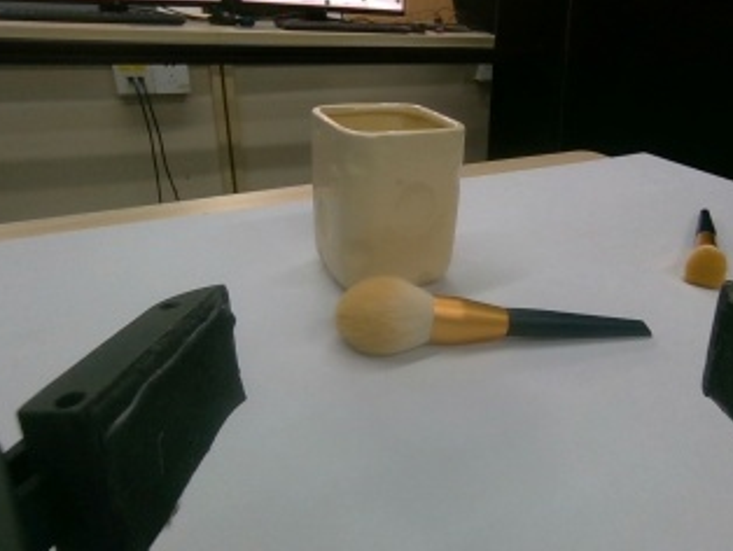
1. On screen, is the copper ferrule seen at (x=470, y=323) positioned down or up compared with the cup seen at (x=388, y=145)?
down
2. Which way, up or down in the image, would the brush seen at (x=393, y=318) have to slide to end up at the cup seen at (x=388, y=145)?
up
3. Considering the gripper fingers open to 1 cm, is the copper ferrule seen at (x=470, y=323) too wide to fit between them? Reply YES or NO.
YES
